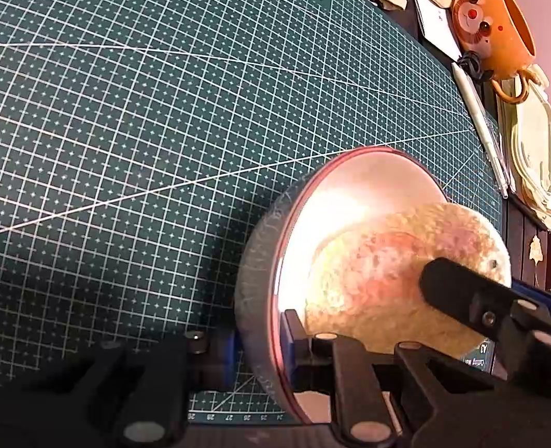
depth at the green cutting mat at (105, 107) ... 144 millimetres
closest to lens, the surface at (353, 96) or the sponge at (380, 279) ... The sponge at (380, 279)
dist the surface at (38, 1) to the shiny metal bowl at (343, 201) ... 165 millimetres
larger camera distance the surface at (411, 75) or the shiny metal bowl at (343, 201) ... The surface at (411, 75)
